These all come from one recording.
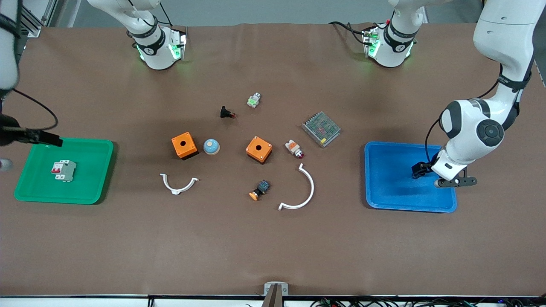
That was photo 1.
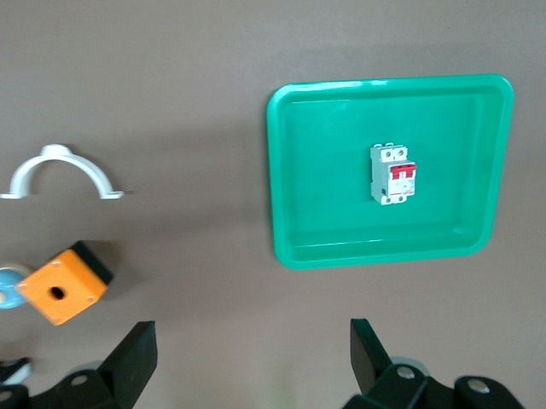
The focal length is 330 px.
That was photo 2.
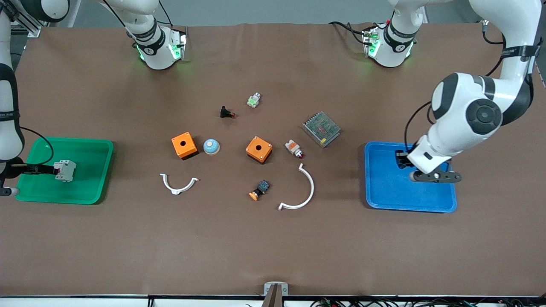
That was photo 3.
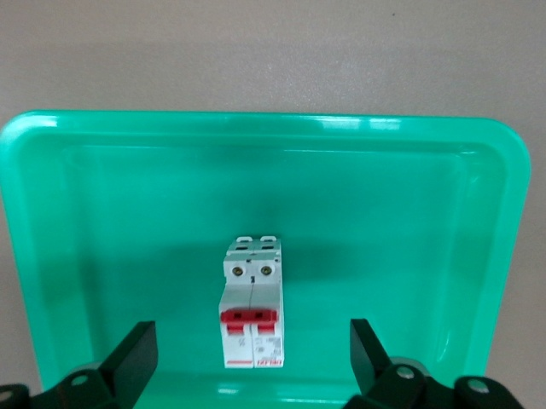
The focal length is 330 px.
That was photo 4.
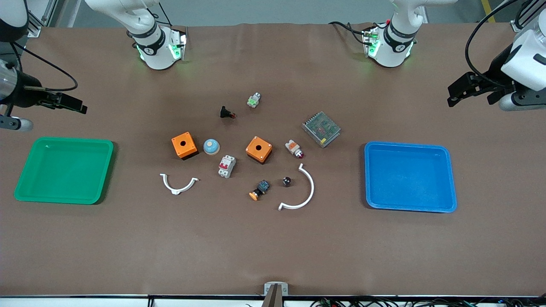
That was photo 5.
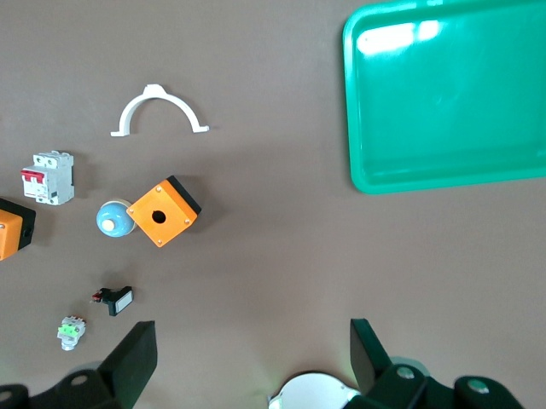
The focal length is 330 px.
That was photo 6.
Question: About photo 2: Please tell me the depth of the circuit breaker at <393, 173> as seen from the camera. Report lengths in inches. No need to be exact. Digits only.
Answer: 16

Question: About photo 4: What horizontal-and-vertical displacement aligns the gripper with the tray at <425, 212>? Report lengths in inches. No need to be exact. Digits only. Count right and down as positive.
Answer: [5, -2]

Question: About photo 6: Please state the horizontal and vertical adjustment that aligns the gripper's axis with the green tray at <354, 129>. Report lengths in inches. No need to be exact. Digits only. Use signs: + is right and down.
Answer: [5, -5]

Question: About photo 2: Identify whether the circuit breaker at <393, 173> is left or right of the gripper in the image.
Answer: right

